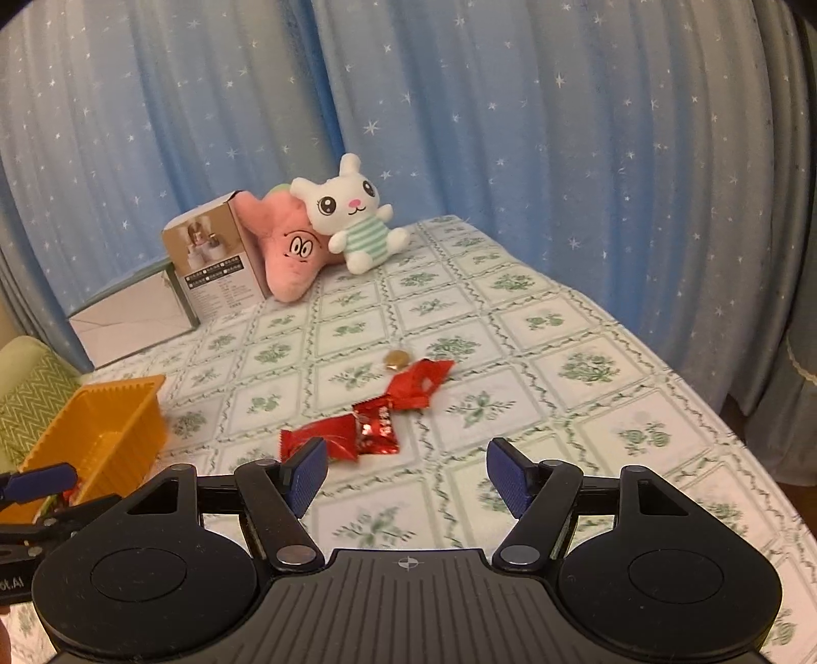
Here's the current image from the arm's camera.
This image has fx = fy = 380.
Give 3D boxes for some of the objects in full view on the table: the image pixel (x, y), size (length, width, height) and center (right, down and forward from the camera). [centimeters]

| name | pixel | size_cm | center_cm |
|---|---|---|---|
| red snack packet | [377, 435] | [4.6, 3.1, 1.6] | [-2.7, 7.6, 30.1] |

